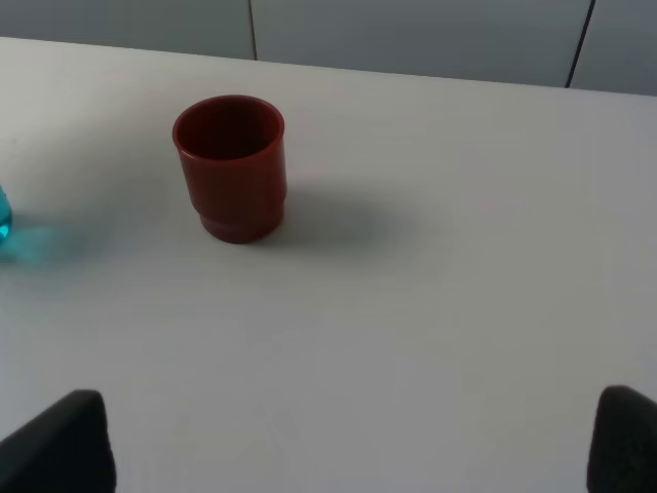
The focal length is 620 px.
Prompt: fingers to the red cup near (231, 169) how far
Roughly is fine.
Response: 12 inches.

